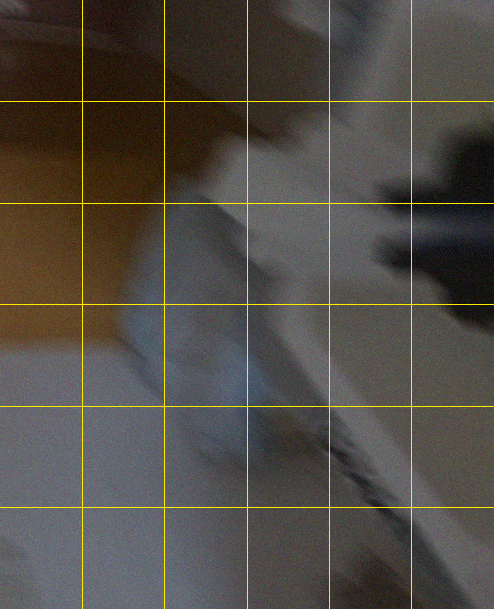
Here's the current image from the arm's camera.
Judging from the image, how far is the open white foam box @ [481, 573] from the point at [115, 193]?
roughly 133.3 cm

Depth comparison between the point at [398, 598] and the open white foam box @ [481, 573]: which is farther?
The point at [398, 598] is deeper.

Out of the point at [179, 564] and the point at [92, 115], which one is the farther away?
The point at [92, 115] lies farther out.

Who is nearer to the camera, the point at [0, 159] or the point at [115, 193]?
The point at [0, 159] is closest.

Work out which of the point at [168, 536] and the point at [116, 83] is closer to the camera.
The point at [168, 536] is closer.

